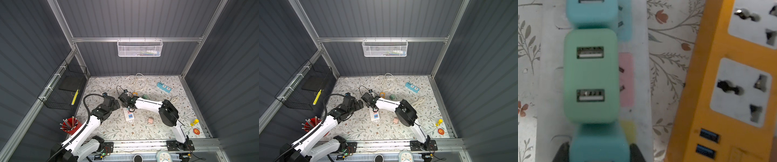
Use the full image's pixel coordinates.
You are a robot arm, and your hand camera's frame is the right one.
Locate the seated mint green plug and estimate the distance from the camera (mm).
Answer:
[590, 75], 83 mm

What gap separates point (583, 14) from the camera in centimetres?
8.2

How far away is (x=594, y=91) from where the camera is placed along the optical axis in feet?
0.27

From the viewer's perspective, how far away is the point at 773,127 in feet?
0.49

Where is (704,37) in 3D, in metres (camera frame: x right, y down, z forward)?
(0.042, -0.032, 0.158)

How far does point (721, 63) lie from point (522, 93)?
0.15 m

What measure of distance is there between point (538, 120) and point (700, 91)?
0.360 ft

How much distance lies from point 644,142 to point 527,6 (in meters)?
0.14

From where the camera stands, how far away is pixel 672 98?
16.8cm

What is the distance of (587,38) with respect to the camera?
0.08 m

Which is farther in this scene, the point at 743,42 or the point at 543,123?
the point at 743,42

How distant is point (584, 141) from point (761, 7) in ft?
0.48

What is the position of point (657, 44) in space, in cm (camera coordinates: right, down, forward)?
(0.7, -3.0, 16.7)

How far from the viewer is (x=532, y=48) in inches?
5.74

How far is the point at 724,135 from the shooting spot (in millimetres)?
143

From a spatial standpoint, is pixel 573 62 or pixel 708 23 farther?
pixel 708 23

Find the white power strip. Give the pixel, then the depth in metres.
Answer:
(549, 28), 0.121 metres

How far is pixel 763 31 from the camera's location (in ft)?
0.49

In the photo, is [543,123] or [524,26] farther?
[524,26]
